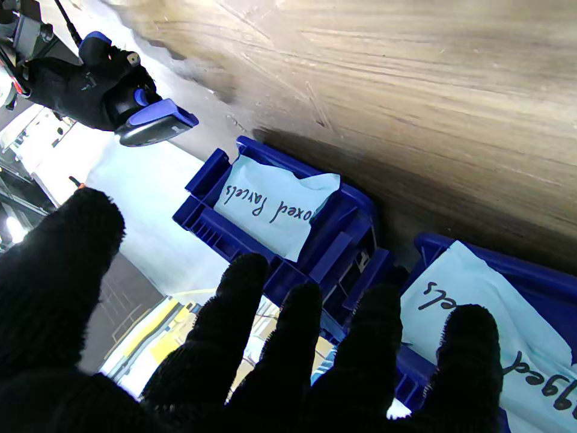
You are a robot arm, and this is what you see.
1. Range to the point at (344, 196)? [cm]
33.3 cm.
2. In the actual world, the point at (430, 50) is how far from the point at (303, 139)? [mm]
183 mm.
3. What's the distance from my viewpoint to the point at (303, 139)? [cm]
34.1 cm.
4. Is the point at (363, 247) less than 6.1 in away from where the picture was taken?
No.
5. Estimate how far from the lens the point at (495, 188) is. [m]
0.221 m.
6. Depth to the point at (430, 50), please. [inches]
6.6 in.
